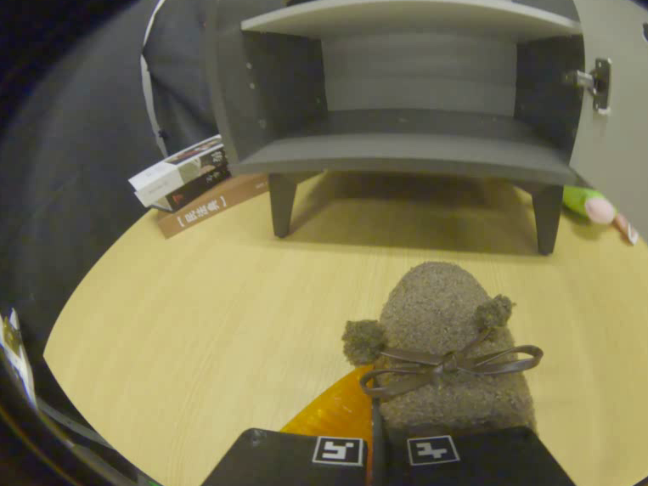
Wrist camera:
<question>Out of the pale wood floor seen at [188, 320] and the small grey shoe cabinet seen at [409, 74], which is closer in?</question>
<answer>pale wood floor</answer>
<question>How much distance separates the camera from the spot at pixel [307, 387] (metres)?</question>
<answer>0.195</answer>
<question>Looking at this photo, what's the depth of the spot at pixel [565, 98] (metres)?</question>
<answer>0.169</answer>
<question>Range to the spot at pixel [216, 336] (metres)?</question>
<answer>0.260</answer>
